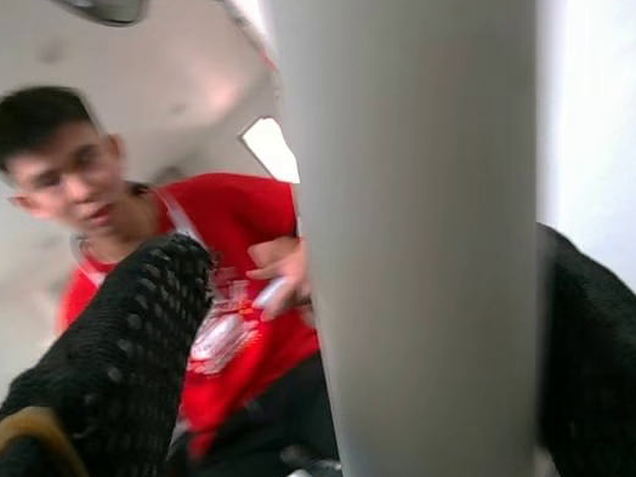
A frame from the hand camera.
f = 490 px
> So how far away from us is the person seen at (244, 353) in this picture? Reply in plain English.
From the lens, the person seen at (244, 353) is about 92.2 cm away.
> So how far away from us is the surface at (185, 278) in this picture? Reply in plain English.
From the lens, the surface at (185, 278) is about 8.6 cm away.
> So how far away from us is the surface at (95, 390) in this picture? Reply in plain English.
From the lens, the surface at (95, 390) is about 5.8 cm away.
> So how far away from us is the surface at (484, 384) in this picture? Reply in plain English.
From the lens, the surface at (484, 384) is about 6.5 cm away.
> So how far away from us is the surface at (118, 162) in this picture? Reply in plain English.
From the lens, the surface at (118, 162) is about 81.0 cm away.
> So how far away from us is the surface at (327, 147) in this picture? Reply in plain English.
From the lens, the surface at (327, 147) is about 6.0 cm away.
